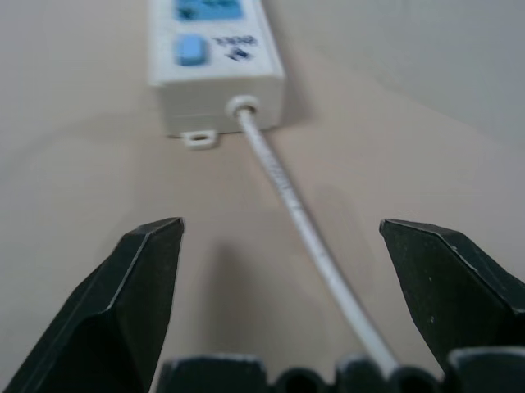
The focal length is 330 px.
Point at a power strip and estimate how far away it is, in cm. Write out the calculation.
Position in the image: (216, 65)
Endpoints: (150, 74), (284, 74)
Span in pixels = 284 − 150 = 134 px
Physical span ≈ 5.7 cm
Depth = focal length × physical span ÷ span in pixels = 330 × 5.7 ÷ 134 = 14.0 cm
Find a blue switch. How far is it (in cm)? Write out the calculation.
Position in the image: (192, 47)
Endpoints: (175, 50), (207, 50)
Span in pixels = 207 − 175 = 32 px
Physical span ≈ 1.3 cm
Depth = focal length × physical span ÷ span in pixels = 330 × 1.3 ÷ 32 = 13.4 cm
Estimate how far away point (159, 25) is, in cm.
15.1
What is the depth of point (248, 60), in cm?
14.2
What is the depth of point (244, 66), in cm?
14.0
